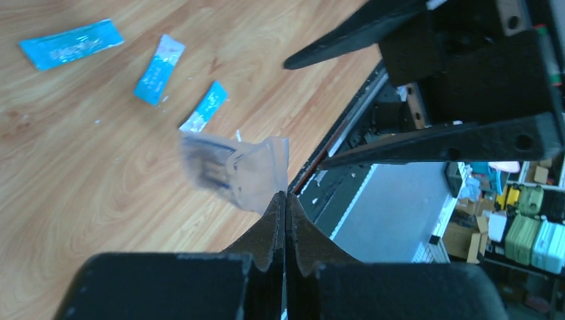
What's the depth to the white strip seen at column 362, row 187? 22.8 in
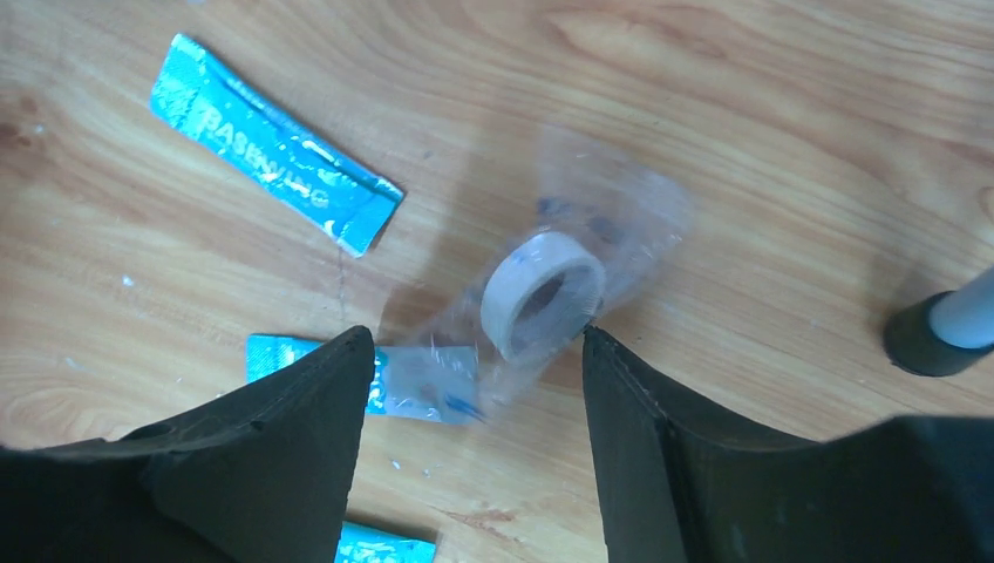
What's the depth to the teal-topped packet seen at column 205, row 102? 5.6 in
